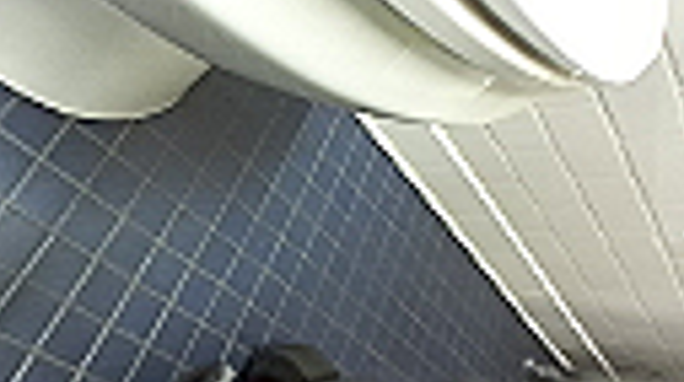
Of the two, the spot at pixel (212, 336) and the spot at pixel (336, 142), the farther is the spot at pixel (336, 142).
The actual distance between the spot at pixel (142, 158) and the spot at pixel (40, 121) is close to eleven centimetres.
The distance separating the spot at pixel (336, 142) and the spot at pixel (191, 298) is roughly thirty-six centimetres.
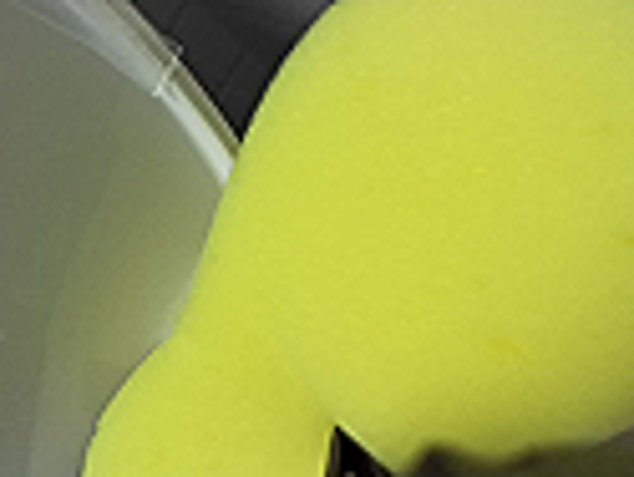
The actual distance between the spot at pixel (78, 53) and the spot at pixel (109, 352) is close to fourteen centimetres.
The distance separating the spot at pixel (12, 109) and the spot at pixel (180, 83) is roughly seven centimetres.
